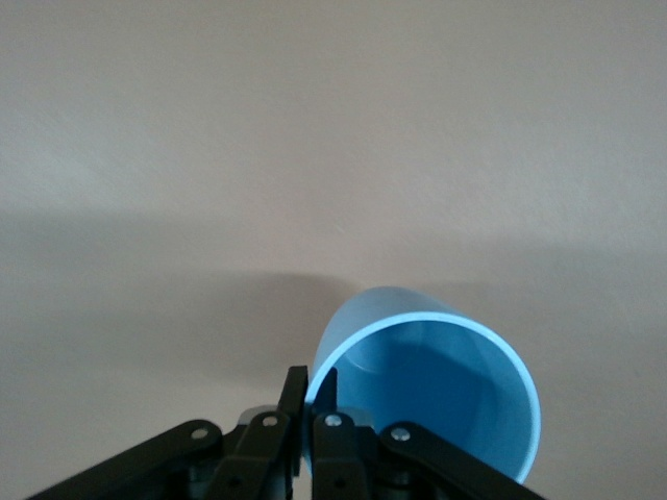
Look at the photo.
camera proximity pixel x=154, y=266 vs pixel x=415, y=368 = pixel x=415, y=368
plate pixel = not in this picture
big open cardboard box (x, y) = can't see any big open cardboard box
